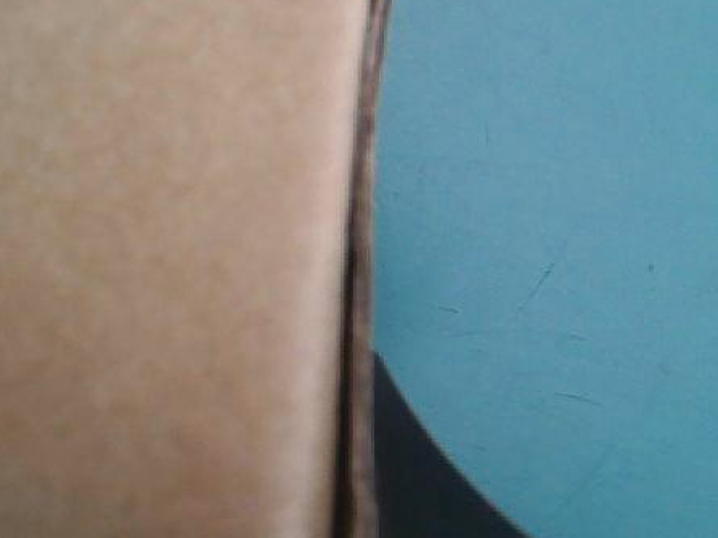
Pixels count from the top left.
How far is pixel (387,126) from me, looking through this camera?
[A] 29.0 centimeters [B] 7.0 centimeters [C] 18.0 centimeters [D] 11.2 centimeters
A
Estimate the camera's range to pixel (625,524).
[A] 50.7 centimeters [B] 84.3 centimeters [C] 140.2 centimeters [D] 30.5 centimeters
D
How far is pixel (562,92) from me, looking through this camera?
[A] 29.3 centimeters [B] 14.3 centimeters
A
